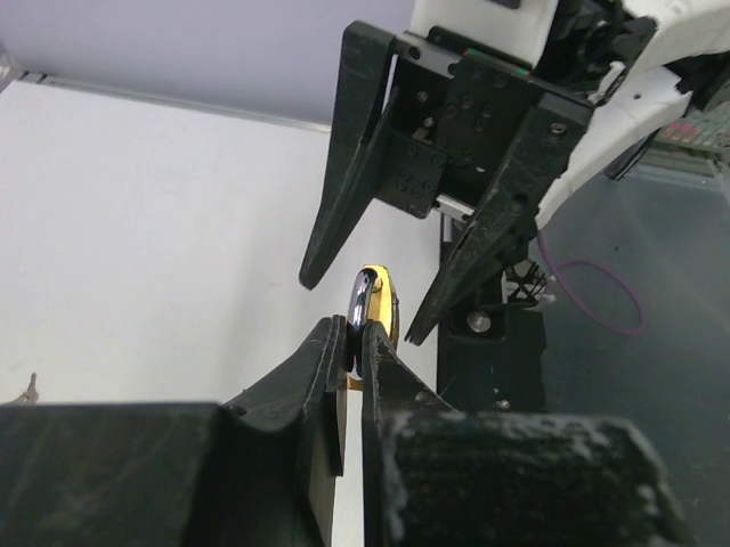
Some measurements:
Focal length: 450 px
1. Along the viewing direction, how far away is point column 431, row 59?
Approximately 7.9 in.
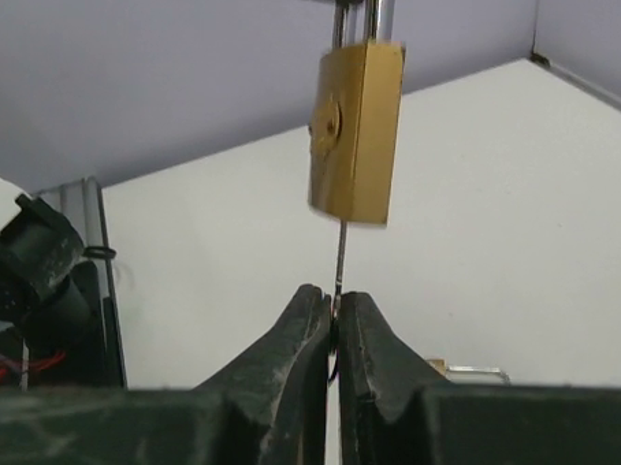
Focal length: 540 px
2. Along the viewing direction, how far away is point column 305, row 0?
Approximately 28.9 in.
